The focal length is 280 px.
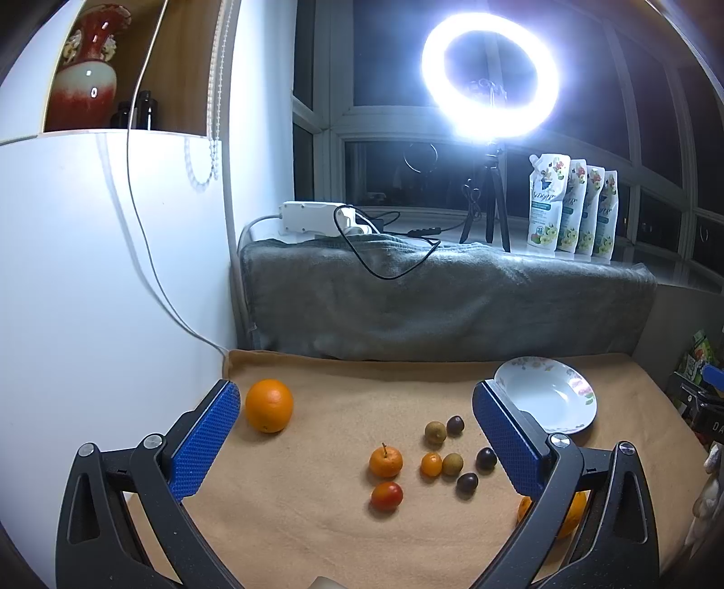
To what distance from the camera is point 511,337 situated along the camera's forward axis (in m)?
0.395

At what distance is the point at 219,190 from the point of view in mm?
376

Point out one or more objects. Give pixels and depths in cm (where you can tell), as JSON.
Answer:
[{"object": "red tomato", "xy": [387, 495], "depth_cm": 22.1}, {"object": "glaring ring light", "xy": [491, 75]}, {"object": "stemmed tangerine", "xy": [386, 461], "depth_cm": 26.0}]

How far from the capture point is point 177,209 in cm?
28.8

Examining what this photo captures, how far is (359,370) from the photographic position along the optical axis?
1.435ft

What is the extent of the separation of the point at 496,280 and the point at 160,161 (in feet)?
1.577

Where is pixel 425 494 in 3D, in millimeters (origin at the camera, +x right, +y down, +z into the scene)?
(73, 206, 238)

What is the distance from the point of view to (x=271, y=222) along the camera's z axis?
0.477m

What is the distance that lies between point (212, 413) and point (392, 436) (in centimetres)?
28.7

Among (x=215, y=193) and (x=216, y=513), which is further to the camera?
(x=215, y=193)

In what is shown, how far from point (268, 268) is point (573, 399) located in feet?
1.740

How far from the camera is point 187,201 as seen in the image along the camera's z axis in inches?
12.05

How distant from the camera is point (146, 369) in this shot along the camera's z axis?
0.799 feet

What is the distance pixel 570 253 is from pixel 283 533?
72.4cm

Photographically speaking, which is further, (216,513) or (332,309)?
(332,309)

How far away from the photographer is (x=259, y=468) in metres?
0.267

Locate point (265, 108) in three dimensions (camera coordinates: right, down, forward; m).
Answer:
(-0.189, -0.398, 0.452)

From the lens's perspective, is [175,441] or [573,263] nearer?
[175,441]
